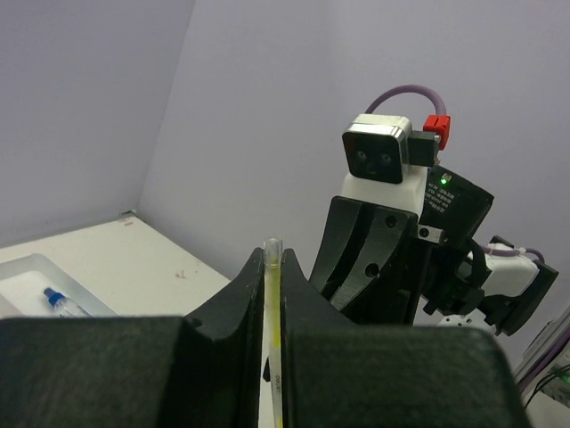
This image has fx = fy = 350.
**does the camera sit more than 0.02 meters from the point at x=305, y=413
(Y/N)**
Y

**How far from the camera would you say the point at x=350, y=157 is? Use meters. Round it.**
I'd estimate 0.24 meters.

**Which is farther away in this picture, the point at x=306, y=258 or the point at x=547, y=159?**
The point at x=306, y=258, by depth.

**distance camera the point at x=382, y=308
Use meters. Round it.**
Depth: 0.22 meters.

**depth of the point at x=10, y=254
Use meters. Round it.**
The camera is 0.67 meters from the point at x=10, y=254.

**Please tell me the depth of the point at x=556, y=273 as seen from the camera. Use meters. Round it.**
I'd say 0.46 meters.

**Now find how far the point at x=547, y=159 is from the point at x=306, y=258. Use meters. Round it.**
0.53 meters

